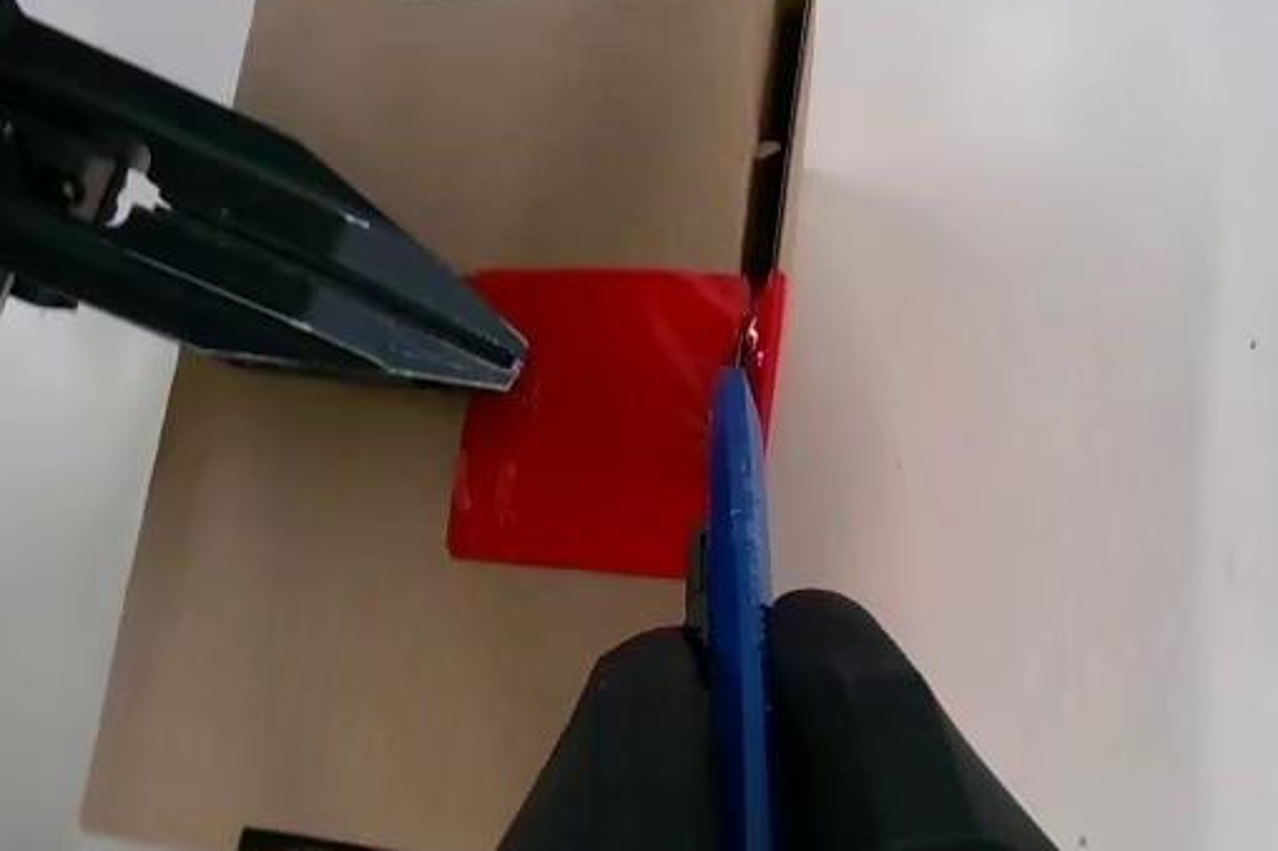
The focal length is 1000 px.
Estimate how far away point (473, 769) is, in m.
0.13
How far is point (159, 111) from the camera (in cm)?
12.3
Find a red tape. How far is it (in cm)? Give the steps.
Pixel: (606, 422)
Edge pixels: (603, 570), (631, 268)
Apparent size = sqrt((631 - 603)^2 + (570 - 268)^2) = 303 px
Real size: about 4.1 cm
Distance = focal length * real size / apparent size = 1000 * 4.1 / 303 = 13.5 cm
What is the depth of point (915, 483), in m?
0.19
